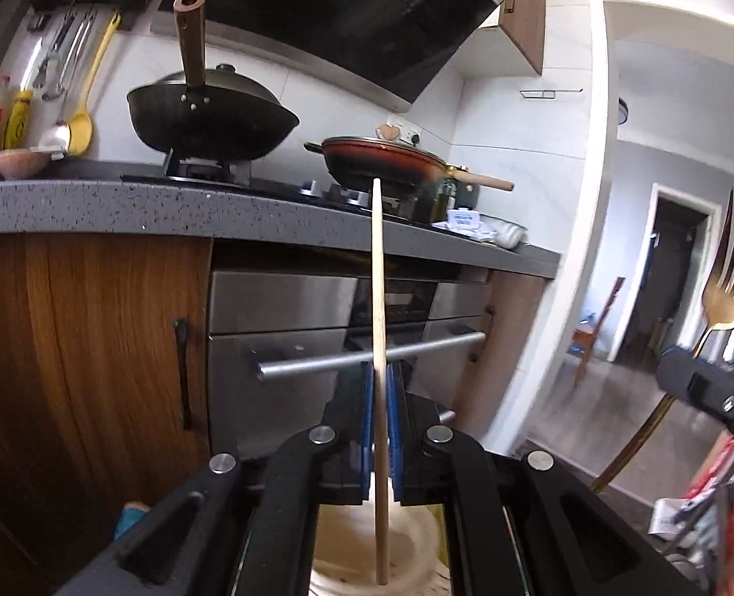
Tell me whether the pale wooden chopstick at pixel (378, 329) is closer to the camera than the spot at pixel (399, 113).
Yes.
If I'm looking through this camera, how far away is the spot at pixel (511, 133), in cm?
104.8 cm.
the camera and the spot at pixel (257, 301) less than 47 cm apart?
Yes.
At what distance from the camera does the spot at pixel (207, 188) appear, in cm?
26.9 cm.
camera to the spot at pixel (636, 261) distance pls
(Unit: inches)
97.6 in.
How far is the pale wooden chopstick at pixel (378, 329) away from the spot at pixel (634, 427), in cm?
235.6 cm.
